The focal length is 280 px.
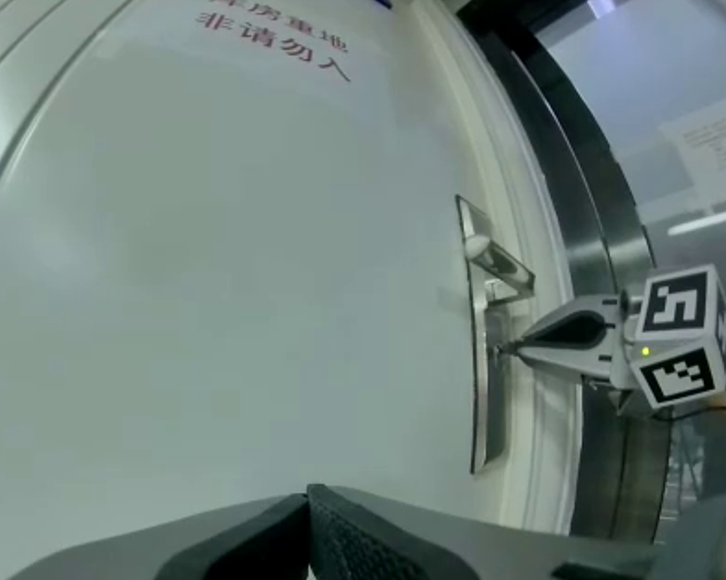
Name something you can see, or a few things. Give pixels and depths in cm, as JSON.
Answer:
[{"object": "plate", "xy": [484, 377], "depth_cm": 29.6}]

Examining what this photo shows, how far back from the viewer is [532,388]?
32.2cm

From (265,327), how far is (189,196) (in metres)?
0.10

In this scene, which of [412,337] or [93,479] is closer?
[93,479]

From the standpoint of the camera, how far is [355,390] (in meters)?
0.20

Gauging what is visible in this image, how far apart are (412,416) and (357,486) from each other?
3.05 inches

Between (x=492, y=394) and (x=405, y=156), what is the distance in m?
0.29

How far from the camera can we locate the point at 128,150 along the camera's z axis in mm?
145

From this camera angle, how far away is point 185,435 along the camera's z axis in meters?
0.12

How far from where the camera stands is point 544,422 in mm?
314

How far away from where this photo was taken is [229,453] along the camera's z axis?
0.13 metres

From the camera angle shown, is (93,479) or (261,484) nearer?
(93,479)

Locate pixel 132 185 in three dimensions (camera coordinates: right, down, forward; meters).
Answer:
(-0.140, -0.075, 0.141)

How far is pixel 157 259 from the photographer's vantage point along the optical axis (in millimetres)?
139

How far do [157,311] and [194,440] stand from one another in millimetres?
78

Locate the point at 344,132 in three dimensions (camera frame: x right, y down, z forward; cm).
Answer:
(-1.4, -16.1, 27.7)

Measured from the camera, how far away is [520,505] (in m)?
0.27

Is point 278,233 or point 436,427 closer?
point 278,233
